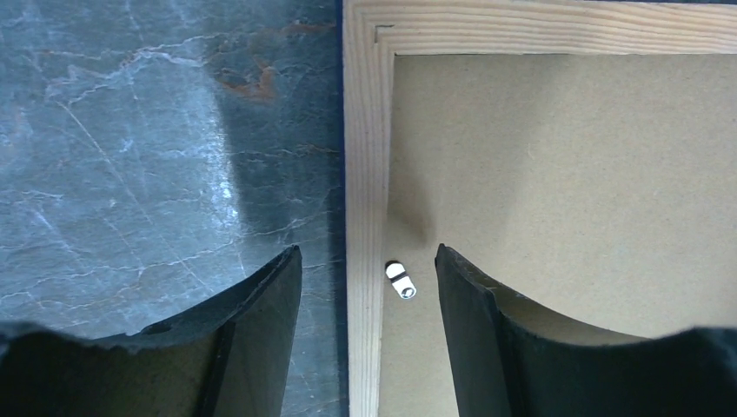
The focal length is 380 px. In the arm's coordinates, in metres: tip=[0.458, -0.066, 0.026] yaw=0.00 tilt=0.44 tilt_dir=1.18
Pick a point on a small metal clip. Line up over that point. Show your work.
Small metal clip: pixel (397, 275)
Spot straight below the gripper: (369, 256)
Gap right in the picture: about 0.013 m
Gap up in the picture: about -0.015 m
Picture right, in the arm's axes = (cos(yaw), sin(yaw)) = (cos(0.00), sin(0.00)) = (1.000, 0.000)
Picture up, in the arm's axes = (-sin(yaw), cos(yaw)) = (0.000, 1.000)
Move = gap right * picture right + gap up * picture up = 0.013 * (1.000, 0.000) + (-0.015) * (0.000, 1.000) = (0.013, -0.015) m
Target = tip + move = (0.458, -0.066) + (0.013, -0.015) = (0.471, -0.081) m
Length of the move = sqrt(0.013^2 + (-0.015)^2) = 0.01985 m
Lined up before the move (within 0.02 m)? 0.01985 < 0.02, so yes
